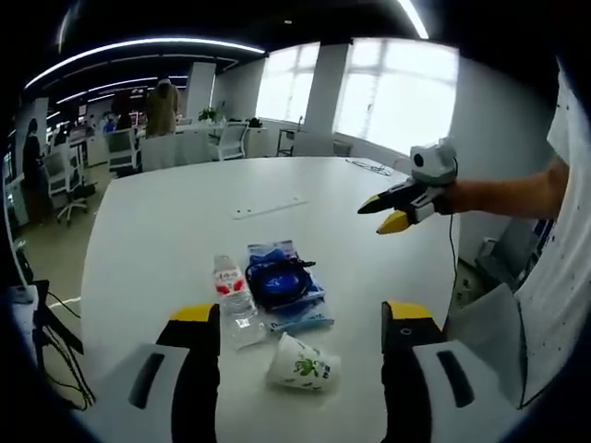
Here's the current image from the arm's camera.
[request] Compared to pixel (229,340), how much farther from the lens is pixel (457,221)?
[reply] 0.66 m.
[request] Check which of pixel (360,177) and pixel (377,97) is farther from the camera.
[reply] Pixel (377,97).
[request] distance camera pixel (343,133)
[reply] 2.82 m.
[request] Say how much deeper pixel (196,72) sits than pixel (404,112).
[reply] 1.70 m.
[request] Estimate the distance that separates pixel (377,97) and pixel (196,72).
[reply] 4.99 m.
